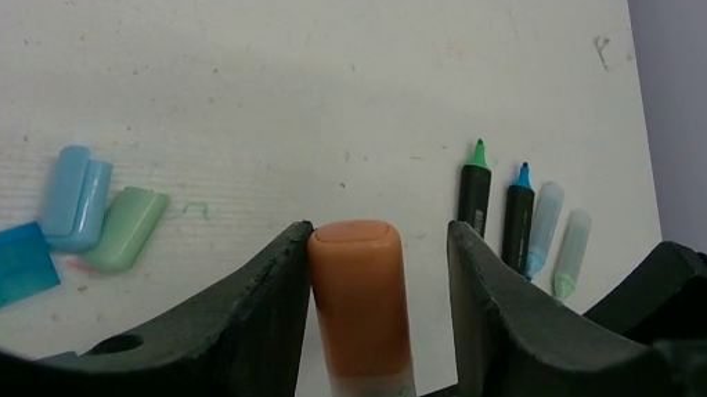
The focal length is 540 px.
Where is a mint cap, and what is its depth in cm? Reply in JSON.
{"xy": [126, 228], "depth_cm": 24.8}
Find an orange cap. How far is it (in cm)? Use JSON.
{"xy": [359, 280], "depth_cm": 12.8}
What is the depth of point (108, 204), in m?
0.261
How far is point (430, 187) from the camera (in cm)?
41.0
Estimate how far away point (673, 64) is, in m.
0.705
